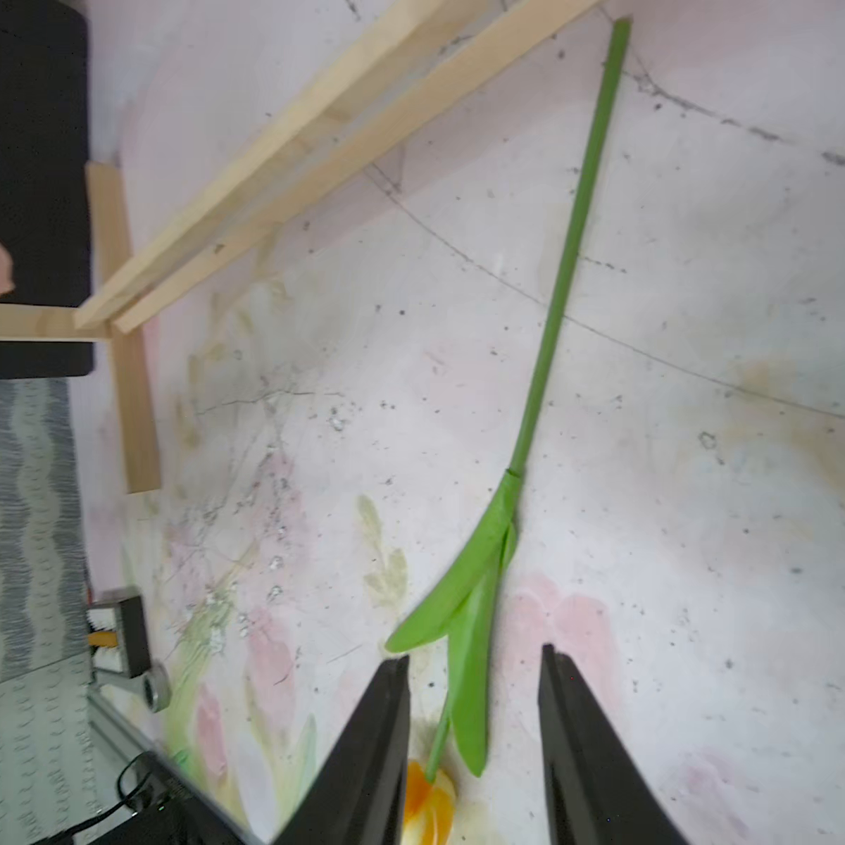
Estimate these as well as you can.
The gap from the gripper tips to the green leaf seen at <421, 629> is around 13.0 cm.
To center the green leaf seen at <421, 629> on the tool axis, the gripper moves 2.3 cm to the left and 9.1 cm down.
